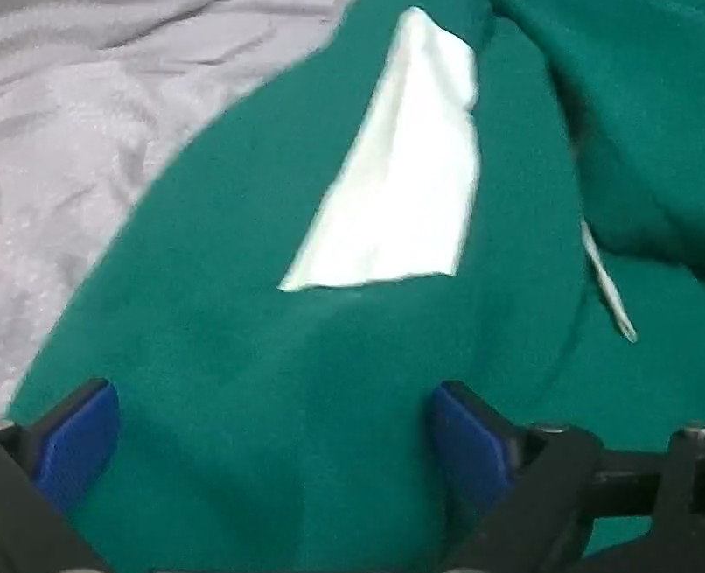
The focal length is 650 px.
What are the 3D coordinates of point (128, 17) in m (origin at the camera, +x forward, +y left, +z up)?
(0.433, 0.160, 0.195)

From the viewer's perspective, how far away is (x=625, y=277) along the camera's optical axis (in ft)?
1.033

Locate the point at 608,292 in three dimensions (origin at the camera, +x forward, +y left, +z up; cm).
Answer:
(29.4, -12.0, -0.4)

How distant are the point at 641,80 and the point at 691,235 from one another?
0.112 m

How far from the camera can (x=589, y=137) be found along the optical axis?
1.190ft

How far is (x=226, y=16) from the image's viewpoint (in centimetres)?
48.7

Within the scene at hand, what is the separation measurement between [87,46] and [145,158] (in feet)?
0.499

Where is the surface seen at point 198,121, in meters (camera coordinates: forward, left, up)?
(0.365, 0.087, 0.095)

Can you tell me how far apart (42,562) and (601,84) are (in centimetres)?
38.4

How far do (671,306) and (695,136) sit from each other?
107 millimetres

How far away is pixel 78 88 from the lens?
1.179 feet

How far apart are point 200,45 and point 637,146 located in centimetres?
30.7

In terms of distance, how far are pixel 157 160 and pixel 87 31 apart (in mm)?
159

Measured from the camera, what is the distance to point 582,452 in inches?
3.71

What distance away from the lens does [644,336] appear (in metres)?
0.279

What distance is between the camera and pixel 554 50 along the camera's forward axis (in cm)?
39.2

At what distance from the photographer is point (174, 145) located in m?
0.346

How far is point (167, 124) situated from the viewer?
0.358m
